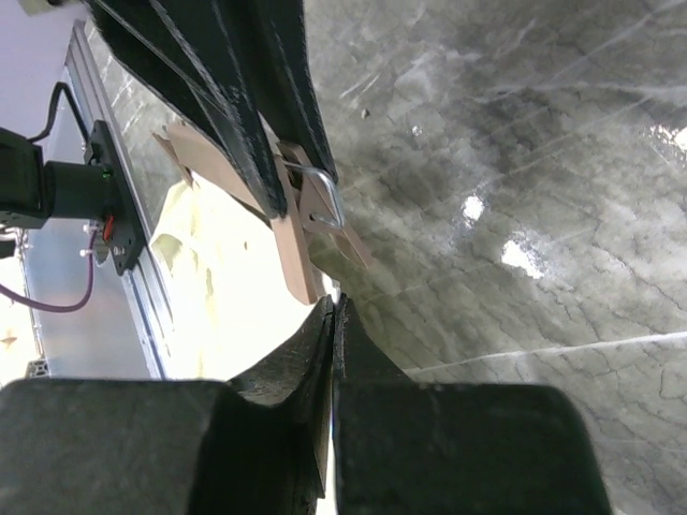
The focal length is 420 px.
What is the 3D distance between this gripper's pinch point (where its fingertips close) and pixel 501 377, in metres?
0.085

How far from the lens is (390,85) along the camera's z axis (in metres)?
0.220

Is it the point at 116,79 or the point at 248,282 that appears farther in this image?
the point at 116,79

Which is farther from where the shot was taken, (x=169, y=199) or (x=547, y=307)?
(x=169, y=199)

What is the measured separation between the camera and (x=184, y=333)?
1.234ft

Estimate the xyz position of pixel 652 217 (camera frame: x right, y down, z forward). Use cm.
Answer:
(10.4, -1.3, 14.4)

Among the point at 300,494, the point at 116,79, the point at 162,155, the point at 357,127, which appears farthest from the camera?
the point at 116,79

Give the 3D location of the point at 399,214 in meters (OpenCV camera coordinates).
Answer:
(0.025, -0.021, 0.217)

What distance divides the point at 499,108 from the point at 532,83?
0.052ft

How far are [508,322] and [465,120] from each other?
0.092 m

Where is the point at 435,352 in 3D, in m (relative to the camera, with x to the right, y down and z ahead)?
(0.040, 0.047, 0.204)

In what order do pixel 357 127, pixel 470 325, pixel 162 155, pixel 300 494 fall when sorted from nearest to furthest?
pixel 300 494 → pixel 470 325 → pixel 357 127 → pixel 162 155

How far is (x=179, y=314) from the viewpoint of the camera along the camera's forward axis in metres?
0.382

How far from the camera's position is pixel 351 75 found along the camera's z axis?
239mm

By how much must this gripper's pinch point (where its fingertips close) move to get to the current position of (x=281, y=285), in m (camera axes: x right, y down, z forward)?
(-0.039, 0.001, 0.121)

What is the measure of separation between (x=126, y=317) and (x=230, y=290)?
23.1 centimetres

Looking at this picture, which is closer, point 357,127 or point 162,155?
point 357,127

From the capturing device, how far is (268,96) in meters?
0.122

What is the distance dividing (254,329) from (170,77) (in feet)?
0.656

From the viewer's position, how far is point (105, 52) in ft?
1.724

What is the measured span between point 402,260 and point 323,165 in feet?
0.314

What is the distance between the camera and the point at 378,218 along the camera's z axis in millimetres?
227

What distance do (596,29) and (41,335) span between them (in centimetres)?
95.4

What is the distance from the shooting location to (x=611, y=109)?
15.2cm

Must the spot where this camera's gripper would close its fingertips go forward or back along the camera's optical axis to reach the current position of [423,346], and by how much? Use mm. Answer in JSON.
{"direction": "forward", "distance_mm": 59}

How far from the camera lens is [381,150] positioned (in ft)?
0.737

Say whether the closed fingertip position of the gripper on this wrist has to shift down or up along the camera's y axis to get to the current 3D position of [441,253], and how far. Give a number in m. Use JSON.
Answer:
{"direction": "up", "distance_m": 0.019}
